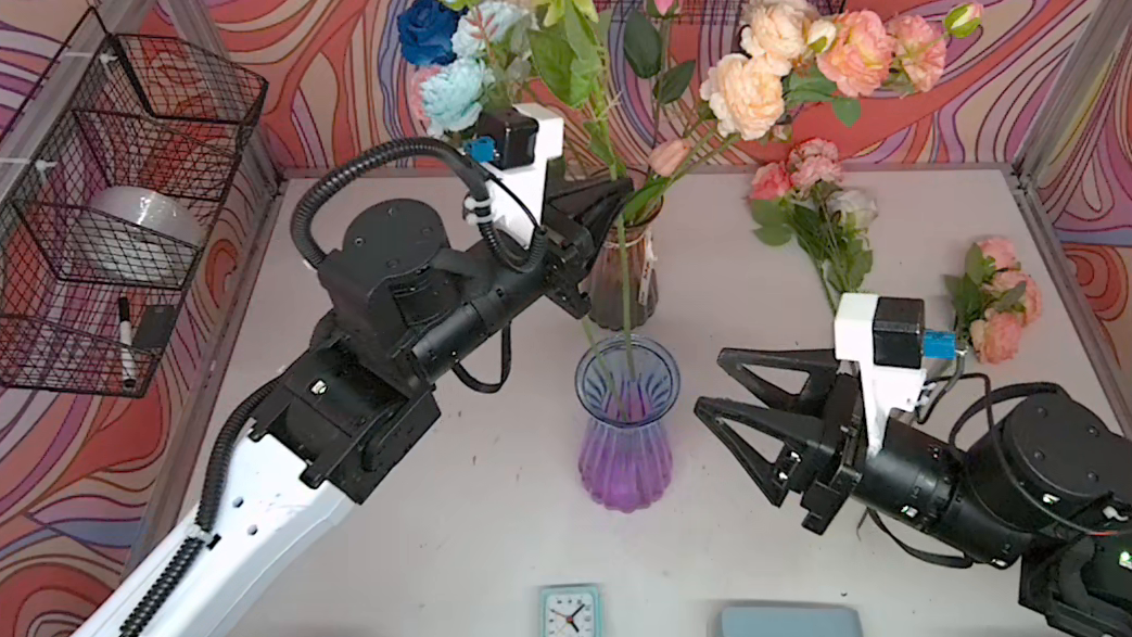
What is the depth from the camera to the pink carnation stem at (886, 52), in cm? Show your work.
Opposite edges: (787, 96), (985, 8)
Physical size ≈ 18.7 cm
Apparent size = √((985 - 787)² + (96 - 8)²) = 217 px
Focal length ≈ 800 px
Depth = focal length × physical size / apparent size = 800 × 18.7 / 217 = 68.9 cm
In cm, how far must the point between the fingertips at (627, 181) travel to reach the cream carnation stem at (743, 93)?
18.5
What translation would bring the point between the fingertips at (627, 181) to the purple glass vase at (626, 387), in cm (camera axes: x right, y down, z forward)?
0.2, 19.3, 22.5
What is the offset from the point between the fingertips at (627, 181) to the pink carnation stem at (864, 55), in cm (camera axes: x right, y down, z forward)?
21.1, -12.1, 11.3
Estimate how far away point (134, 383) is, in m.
0.702
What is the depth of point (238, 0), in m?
1.038
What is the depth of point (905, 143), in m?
1.273
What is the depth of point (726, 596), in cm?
83.8
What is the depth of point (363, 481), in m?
0.470
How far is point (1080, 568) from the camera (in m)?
0.440
